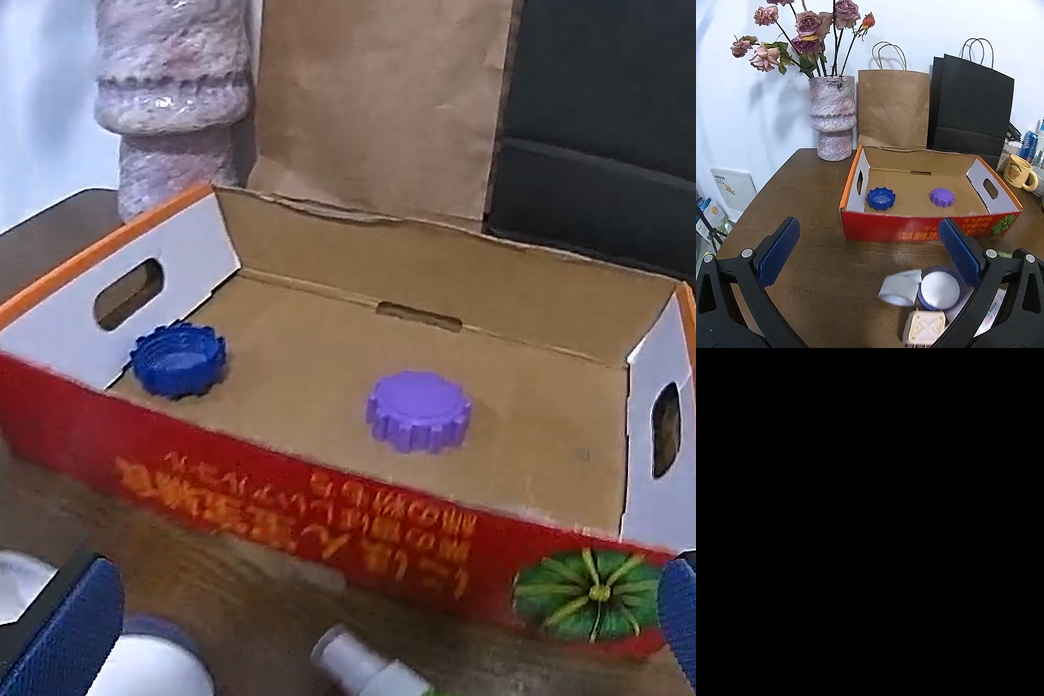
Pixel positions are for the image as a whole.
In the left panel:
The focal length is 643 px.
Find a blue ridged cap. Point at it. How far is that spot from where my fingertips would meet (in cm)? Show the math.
Where the fingertips would meet: at (398, 540), depth ≈ 12.9 cm
Blue ridged cap: at (181, 363), depth ≈ 33.3 cm
Forward = object depth − fingertip depth = 33.3 − 12.9 = 20.4 cm
Right of the fingertips ≈ -11.5 cm
Down from the fingertips ≈ -3.7 cm
Straight-line distance = √(forward² + right² + down²) = √(20.4² + (-11.5)² + (-3.7)²) = 23.7 cm
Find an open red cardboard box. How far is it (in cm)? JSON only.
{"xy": [298, 484], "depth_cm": 22.1}
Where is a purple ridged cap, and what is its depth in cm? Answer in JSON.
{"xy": [421, 413], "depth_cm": 32.1}
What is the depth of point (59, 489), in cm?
27.4
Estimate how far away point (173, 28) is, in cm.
40.6
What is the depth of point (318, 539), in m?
0.238
